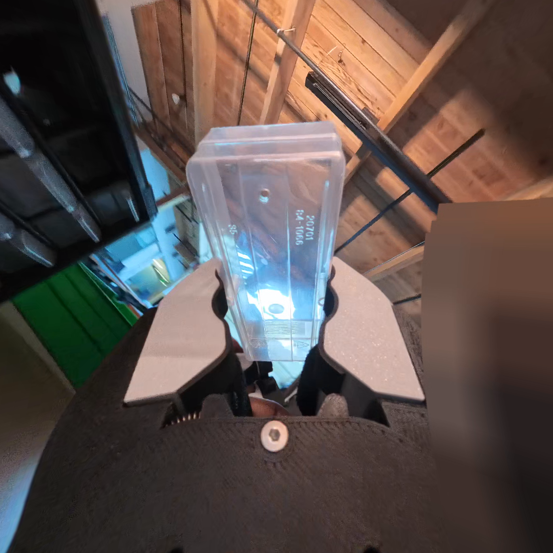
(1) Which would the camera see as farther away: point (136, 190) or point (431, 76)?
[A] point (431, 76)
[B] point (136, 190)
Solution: [A]
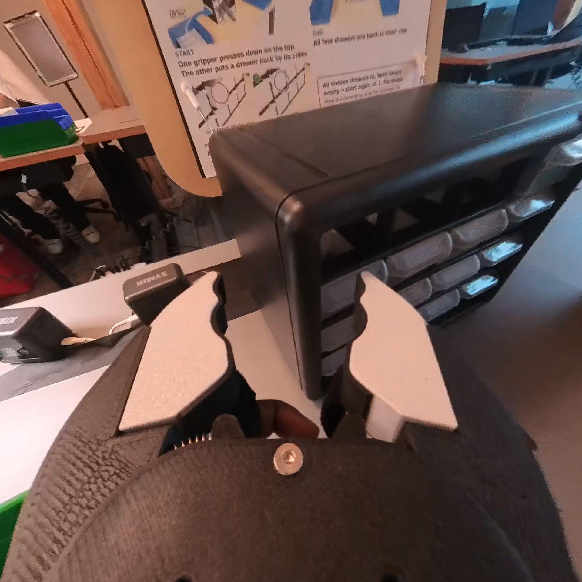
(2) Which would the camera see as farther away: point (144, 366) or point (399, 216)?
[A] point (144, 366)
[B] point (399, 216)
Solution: [B]
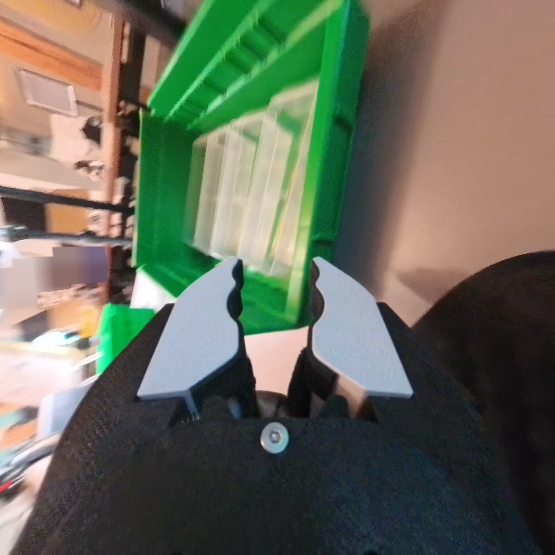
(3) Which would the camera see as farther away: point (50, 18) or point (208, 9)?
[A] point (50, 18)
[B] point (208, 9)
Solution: [A]
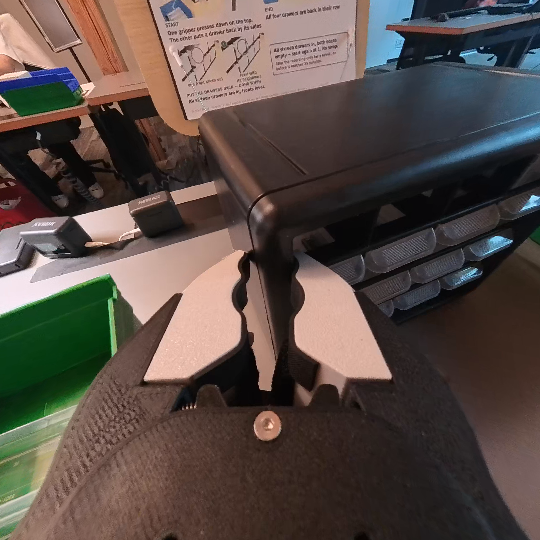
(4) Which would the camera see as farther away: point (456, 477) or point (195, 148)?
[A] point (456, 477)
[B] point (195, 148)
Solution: [B]
